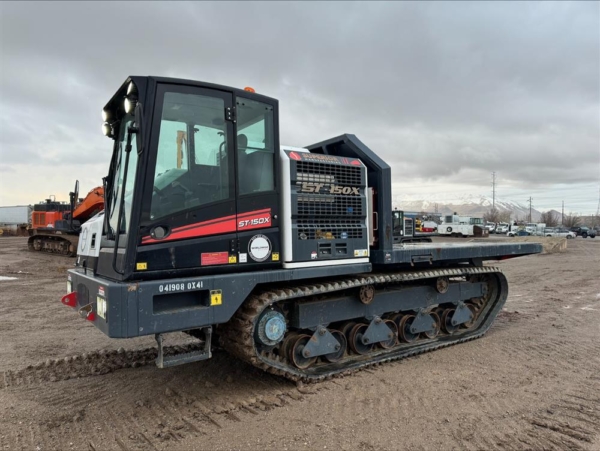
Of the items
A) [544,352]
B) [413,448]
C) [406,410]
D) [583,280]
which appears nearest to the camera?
[413,448]

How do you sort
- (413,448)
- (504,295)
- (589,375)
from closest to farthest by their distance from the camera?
(413,448)
(589,375)
(504,295)

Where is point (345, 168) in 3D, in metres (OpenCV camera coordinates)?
(0.56, -0.70, 5.54)

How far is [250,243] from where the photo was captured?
4.65 meters

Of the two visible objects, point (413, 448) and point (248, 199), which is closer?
point (413, 448)

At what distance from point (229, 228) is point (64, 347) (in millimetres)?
4120

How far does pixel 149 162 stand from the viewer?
4.11 m

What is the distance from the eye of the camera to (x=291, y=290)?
4.82m

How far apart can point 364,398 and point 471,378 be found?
148cm

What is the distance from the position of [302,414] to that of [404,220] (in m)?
4.02

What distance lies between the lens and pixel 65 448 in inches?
148

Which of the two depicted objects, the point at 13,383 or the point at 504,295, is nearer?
the point at 13,383

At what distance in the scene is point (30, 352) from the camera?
6.56 meters

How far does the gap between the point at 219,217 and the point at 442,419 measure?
2.88 m

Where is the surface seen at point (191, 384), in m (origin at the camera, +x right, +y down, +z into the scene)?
(-1.26, 1.84, 5.19)

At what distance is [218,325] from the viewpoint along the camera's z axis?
4949mm

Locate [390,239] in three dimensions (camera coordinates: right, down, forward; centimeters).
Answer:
(119, 18, 588)

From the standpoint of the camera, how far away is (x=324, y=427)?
4.09 m

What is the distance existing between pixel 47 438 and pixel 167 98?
3.24m

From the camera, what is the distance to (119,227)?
14.0ft

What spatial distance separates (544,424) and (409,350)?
215 cm

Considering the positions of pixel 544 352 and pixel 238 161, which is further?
pixel 544 352

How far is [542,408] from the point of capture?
4480 mm
